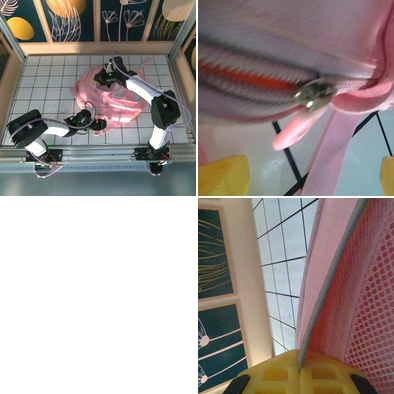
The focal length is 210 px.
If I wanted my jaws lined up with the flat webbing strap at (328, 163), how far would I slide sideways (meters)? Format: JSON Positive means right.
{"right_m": 0.01}

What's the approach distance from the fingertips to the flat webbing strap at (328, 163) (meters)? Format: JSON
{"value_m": 0.04}

